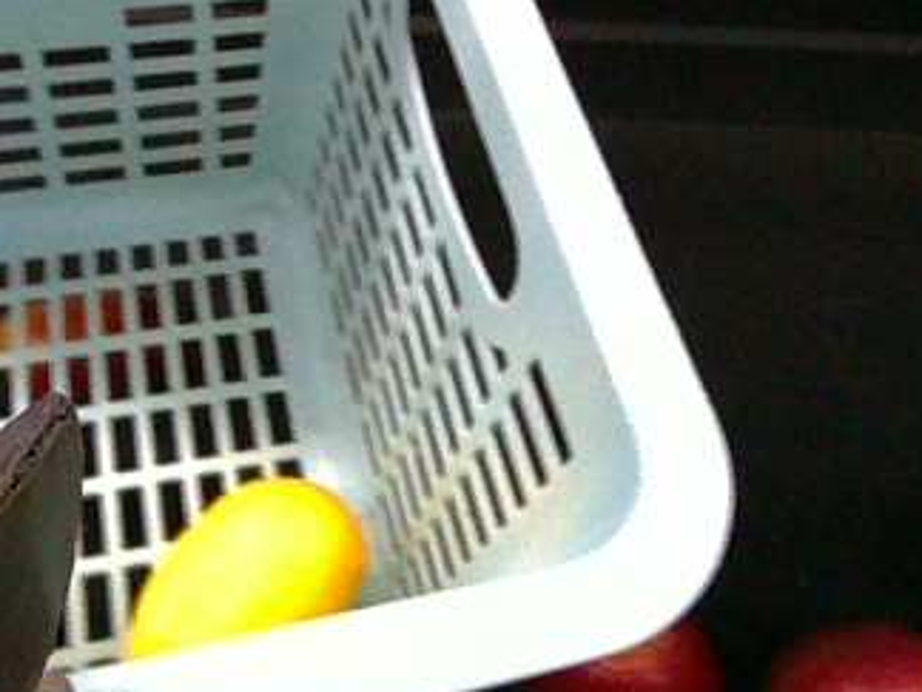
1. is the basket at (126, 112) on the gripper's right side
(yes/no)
No
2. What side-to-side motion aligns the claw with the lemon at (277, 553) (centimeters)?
5.9 to the left
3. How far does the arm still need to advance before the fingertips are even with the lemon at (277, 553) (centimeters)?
15.4
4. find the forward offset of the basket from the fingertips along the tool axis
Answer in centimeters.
30.5
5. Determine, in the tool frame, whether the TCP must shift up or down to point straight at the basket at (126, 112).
down
